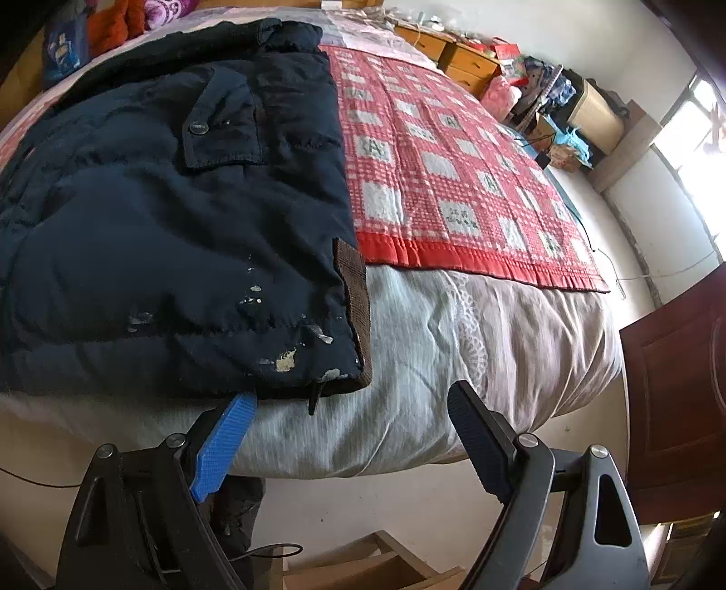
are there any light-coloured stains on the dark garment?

yes, there are a few pale stains near its lower edge.

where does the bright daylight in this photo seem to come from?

it comes from the window on the right side.

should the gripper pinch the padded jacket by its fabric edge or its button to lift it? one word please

edge

So how far away from us is the large dark navy padded jacket near x=173, y=218 in this picture? I need it in centimeters. No need to be exact.

13

